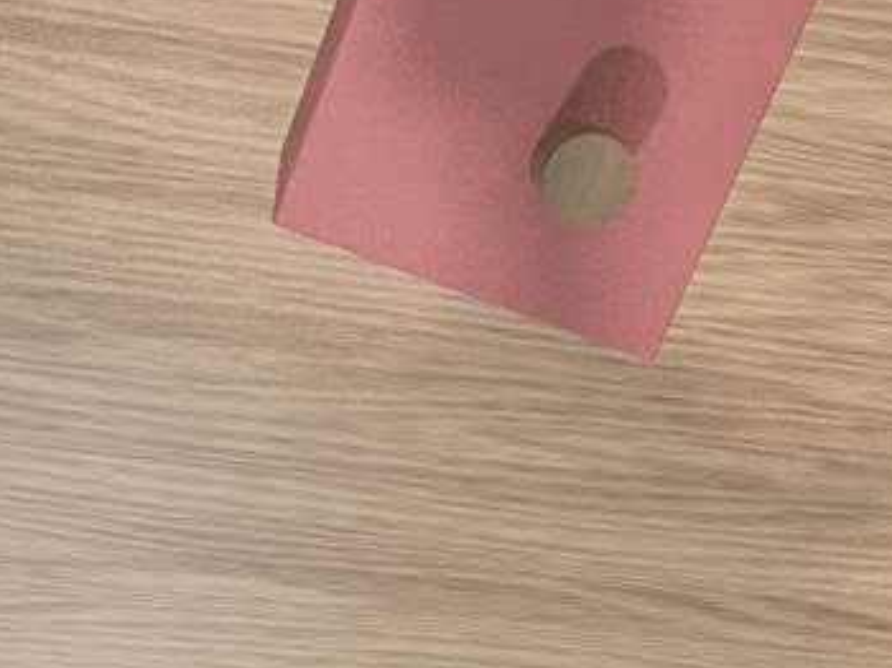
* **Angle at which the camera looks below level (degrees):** 73°
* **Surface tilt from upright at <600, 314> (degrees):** 90°
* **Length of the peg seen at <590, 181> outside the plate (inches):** 0.5 inches
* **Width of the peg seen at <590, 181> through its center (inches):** 0.6 inches
